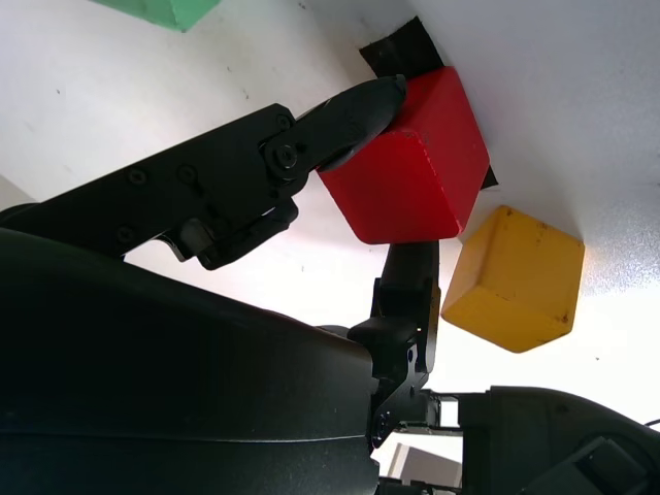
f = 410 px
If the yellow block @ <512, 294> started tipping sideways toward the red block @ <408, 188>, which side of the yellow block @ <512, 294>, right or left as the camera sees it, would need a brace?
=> Left
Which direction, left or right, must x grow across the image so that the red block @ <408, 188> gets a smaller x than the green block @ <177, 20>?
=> Left
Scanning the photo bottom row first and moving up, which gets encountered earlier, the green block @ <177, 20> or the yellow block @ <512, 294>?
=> The yellow block
